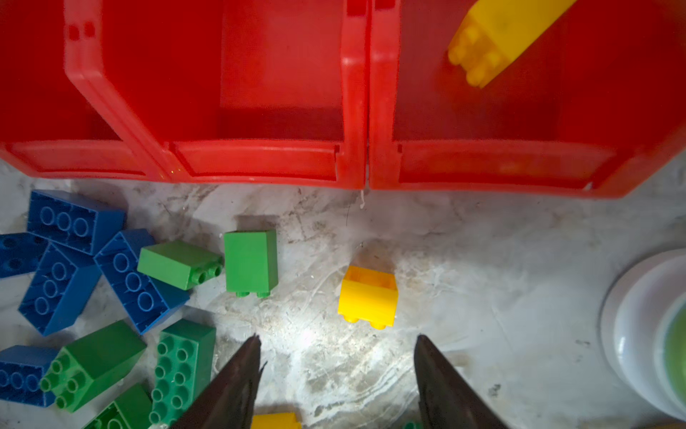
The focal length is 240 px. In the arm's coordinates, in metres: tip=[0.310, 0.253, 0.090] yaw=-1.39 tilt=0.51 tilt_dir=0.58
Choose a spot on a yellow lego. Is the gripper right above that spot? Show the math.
Yellow lego: at (368, 301)
Going straight down, the gripper lands at: (351, 308)
Offset right in the image ≈ 0.010 m
Offset up in the image ≈ 0.003 m
Image right, in the arm's axes = (cos(yaw), sin(yaw)) = (cos(-1.39), sin(-1.39)) = (0.180, -0.984)
Image up, in the arm's axes = (-sin(yaw), cos(yaw)) = (0.984, 0.180)
Move = offset right * image right + offset up * image up = 0.010 * (0.180, -0.984) + 0.003 * (0.984, 0.180) = (0.005, -0.009) m
Target = tip + move = (0.310, 0.253) + (0.005, -0.009) = (0.315, 0.244) m
Length of the move = sqrt(0.005^2 + (-0.009)^2) = 0.010 m
Lined up (within 0.02 m)? 0.010 < 0.02, so yes
